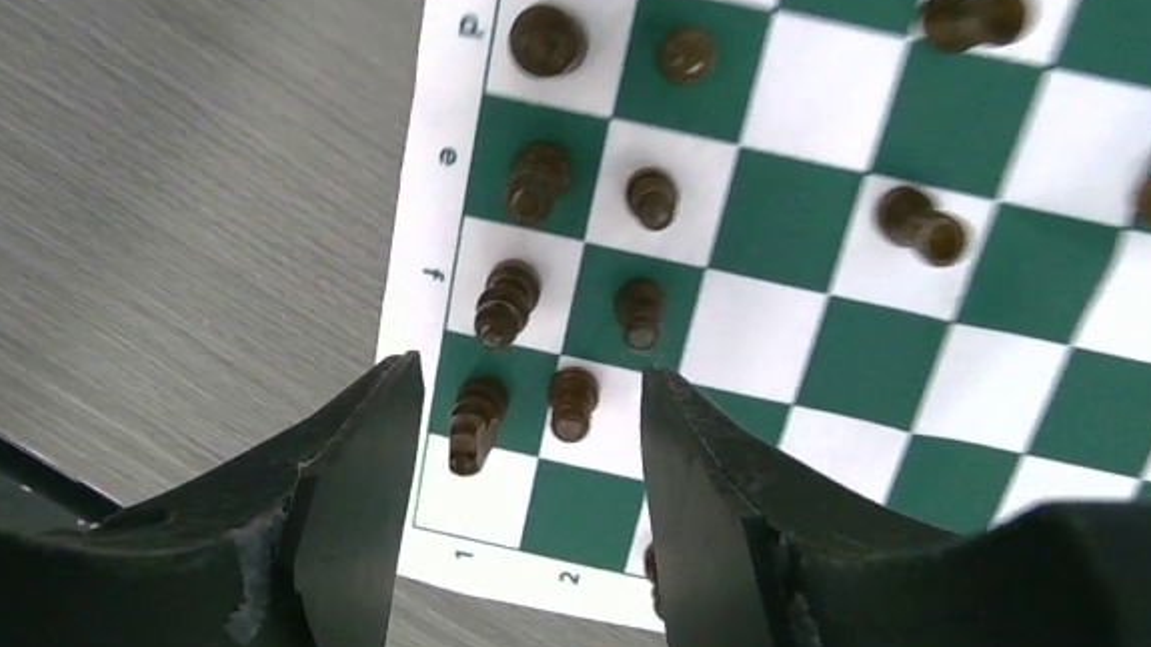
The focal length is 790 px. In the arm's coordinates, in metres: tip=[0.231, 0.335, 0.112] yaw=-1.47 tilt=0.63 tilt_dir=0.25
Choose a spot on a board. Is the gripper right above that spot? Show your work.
Board: pixel (999, 381)
Spot straight below the gripper: (565, 274)
Error right in the image ≈ 0.132 m
Error up in the image ≈ -0.030 m
Image right, in the arm's axes = (cos(yaw), sin(yaw)) = (cos(-1.47), sin(-1.47)) = (0.101, -0.995)
Image up, in the arm's axes = (-sin(yaw), cos(yaw)) = (0.995, 0.101)
Move = error right · image right + error up · image up = 0.132 · (0.101, -0.995) + (-0.030) · (0.995, 0.101) = (-0.017, -0.134) m
New position = tip + move = (0.231, 0.335) + (-0.017, -0.134) = (0.214, 0.201) m
Distance to move = √((-0.017)² + (-0.134)²) = 0.135 m
Lined up (within 0.02 m)? 0.135 ≥ 0.02, so no
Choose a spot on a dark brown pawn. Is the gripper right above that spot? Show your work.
Dark brown pawn: pixel (505, 305)
Spot straight below the gripper: (565, 274)
Error right in the image ≈ -0.013 m
Error up in the image ≈ -0.002 m
Image right, in the arm's axes = (cos(yaw), sin(yaw)) = (cos(-1.47), sin(-1.47)) = (0.101, -0.995)
Image up, in the arm's axes = (-sin(yaw), cos(yaw)) = (0.995, 0.101)
Move = error right · image right + error up · image up = -0.013 · (0.101, -0.995) + (-0.002) · (0.995, 0.101) = (-0.003, 0.013) m
New position = tip + move = (0.231, 0.335) + (-0.003, 0.013) = (0.228, 0.348) m
Distance to move = √((-0.003)² + 0.013²) = 0.013 m
Lined up (within 0.02 m)? 0.013 < 0.02, so yes
